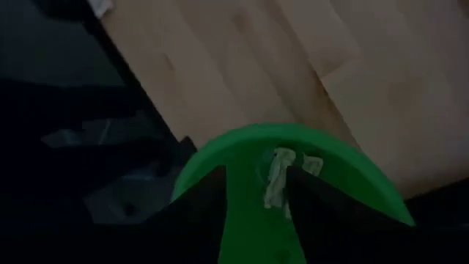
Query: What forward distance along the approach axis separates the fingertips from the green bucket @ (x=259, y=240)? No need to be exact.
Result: approx. 4in
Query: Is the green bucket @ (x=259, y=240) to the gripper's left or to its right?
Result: right
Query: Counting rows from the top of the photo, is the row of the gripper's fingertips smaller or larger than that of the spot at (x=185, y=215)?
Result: smaller
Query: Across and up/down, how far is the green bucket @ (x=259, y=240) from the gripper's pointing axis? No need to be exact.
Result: right 1in and down 5in
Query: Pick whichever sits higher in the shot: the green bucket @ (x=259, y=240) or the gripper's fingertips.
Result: the gripper's fingertips
